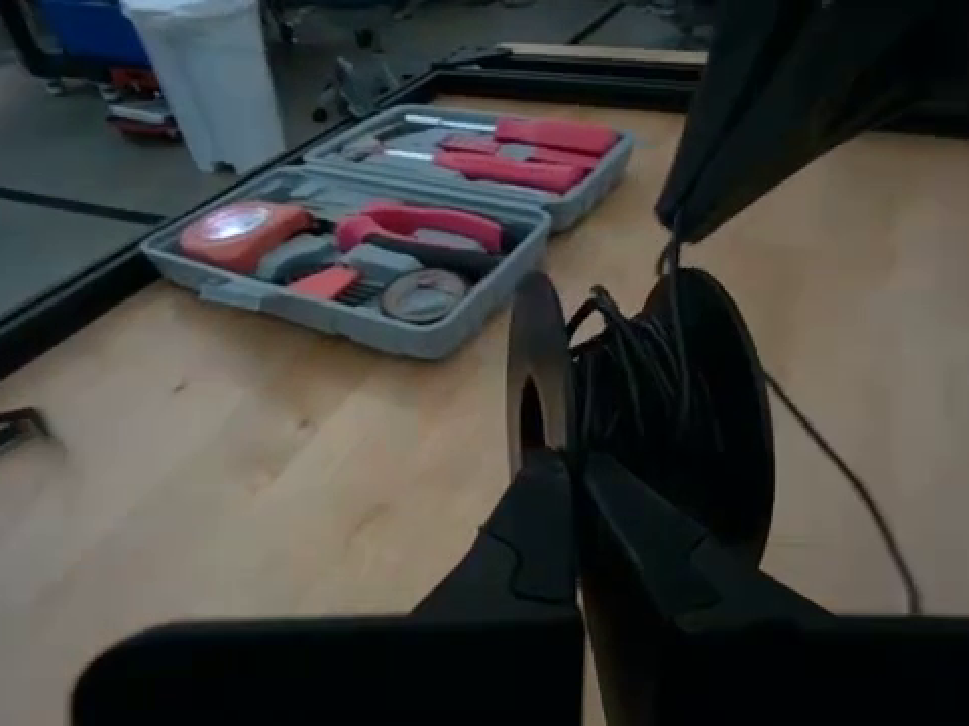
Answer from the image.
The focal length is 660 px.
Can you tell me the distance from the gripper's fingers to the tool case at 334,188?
Close to 13.8 inches.
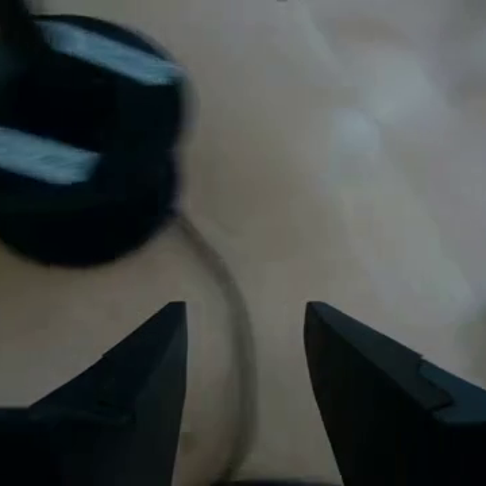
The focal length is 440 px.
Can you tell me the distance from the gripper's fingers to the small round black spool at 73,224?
Close to 2.0 inches.
